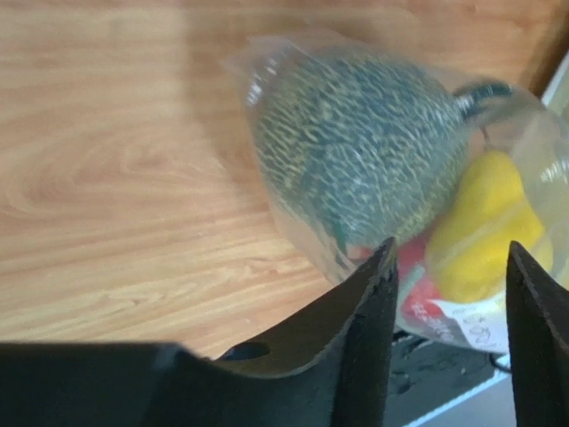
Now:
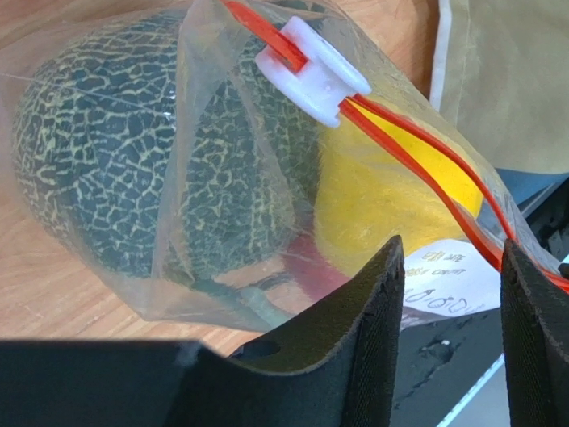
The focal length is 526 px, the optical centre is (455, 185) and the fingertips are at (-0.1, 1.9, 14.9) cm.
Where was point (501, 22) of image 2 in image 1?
out of view
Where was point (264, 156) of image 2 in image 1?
[439, 183]
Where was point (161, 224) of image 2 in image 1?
[364, 197]
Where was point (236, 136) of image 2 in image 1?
[435, 163]
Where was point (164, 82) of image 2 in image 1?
[413, 111]
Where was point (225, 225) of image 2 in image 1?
[396, 216]
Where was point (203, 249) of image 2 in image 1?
[372, 225]
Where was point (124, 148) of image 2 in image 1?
[374, 141]
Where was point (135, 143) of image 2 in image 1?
[382, 141]
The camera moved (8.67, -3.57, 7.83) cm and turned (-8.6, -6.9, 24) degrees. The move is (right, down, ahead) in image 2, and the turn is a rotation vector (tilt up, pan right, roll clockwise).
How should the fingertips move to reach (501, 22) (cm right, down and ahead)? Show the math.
Match in image 1: out of view, so can't triangulate
Depth by eye ≈ 35.0 cm
Right of the camera = (x - centre x) * depth / focal length = (501 - 455) * 35.0 / 526 = 3.1 cm
Down from the camera = (y - centre y) * depth / focal length = (22 - 185) * 35.0 / 526 = -10.8 cm
Offset = (right, down, depth) - fingertips = (3.1, -10.8, 35.0) - (-0.1, 1.9, 14.9) = (3.2, -12.7, 20.1) cm
If I closed now, would that point be between the fingertips? no
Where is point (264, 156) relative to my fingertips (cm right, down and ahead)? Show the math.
Match in image 1: (439, 183)
Lens distortion: small
With the camera's turn undone = (439, 183) rotated by (8.6, 6.9, -24) degrees = (485, 99)
Disparity in x = 485 - 264 = 221 px
Pixels from centre = 485 - 455 = 30 px
Depth = (focal length * move right - pixels from centre * move ahead) / disparity = (526 * 8.67 - 30 * 7.83) / 221 = (4560.42 - 234.9) / 221 = 4325.52 / 221 = 19.6 cm
Right of the camera = (x - centre x) * depth / focal length = (264 - 455) * 19.6 / 526 = -7.1 cm
Down from the camera = (y - centre y) * depth / focal length = (156 - 185) * 19.6 / 526 = -1.1 cm
Offset = (right, down, depth) - fingertips = (-7.1, -1.1, 19.6) - (-0.1, 1.9, 14.9) = (-7.0, -3.0, 4.7) cm
If I closed now, would that point be between the fingertips? no
